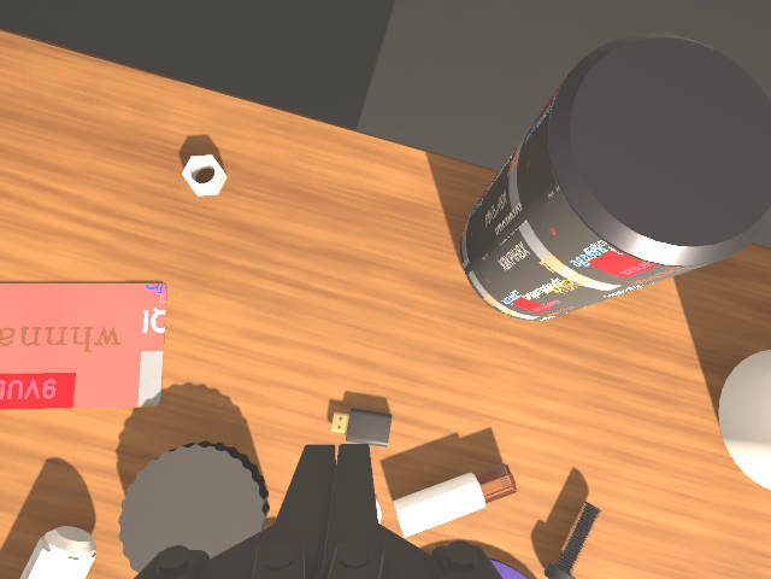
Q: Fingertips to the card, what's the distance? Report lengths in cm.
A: 17.6
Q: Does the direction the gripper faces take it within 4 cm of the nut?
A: No.
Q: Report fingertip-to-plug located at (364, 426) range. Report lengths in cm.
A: 12.6
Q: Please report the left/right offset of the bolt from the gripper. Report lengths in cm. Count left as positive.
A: -9.0
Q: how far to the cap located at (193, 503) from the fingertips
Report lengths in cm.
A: 13.1
